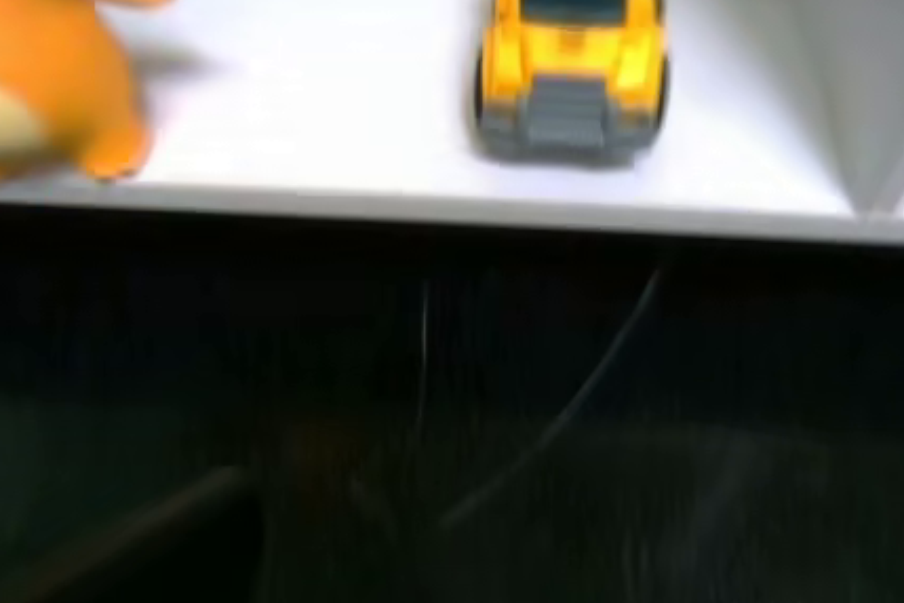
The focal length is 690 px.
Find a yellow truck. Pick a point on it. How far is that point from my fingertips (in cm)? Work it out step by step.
Where the fingertips would meet: at (553, 560), depth: about 9.6 cm
Yellow truck: at (574, 62), depth: about 20.5 cm
Forward = object depth - fingertip depth = 20.5 - 9.6 = 10.9 cm
Right of the fingertips: about 0.6 cm
Down from the fingertips: about -10.9 cm
Straight-line distance = sqrt(forward^2 + right^2 + down^2) = sqrt(10.9^2 + 0.6^2 + (-10.9)^2) = 15.4 cm
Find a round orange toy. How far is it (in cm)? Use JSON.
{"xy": [15, 95], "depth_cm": 19.3}
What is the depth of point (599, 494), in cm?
26.7
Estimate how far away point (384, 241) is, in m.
0.345
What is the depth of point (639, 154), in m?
0.244
